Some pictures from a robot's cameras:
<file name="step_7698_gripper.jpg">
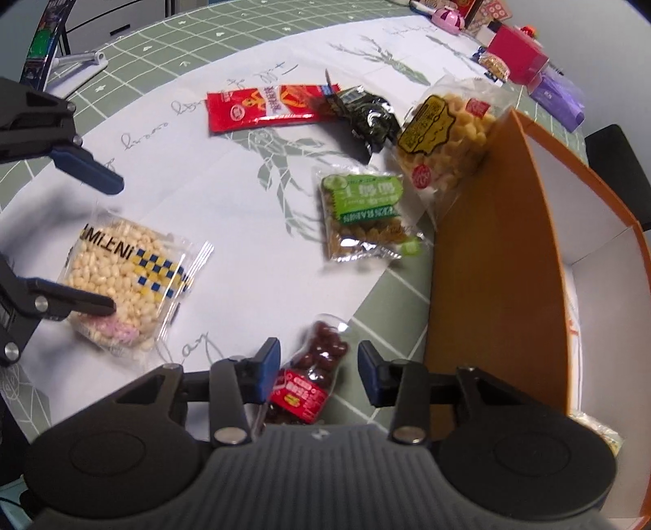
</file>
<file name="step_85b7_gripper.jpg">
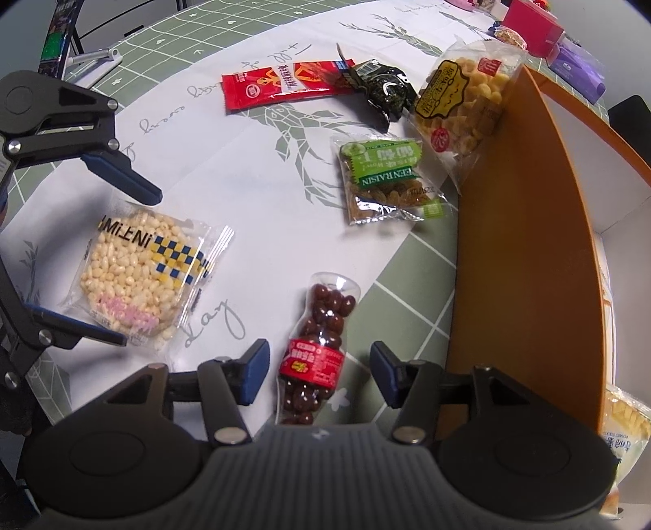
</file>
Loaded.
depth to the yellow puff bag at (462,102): 17.5 cm.
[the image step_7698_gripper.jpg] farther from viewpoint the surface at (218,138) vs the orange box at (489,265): The surface at (218,138).
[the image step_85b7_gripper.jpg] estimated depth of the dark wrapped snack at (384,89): 22.8 cm.
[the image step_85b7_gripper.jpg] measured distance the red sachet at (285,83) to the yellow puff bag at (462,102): 15.7 cm.
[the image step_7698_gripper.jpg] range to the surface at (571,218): 22.0 cm.
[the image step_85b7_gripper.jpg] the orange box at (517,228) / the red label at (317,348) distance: 11.7 cm.
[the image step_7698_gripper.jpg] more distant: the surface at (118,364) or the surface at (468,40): The surface at (468,40).
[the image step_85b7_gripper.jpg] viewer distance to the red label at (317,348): 14.3 cm.
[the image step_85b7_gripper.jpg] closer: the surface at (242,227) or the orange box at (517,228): The orange box at (517,228).
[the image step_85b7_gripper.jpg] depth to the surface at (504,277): 13.4 cm.
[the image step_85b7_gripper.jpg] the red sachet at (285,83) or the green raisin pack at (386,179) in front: The green raisin pack.
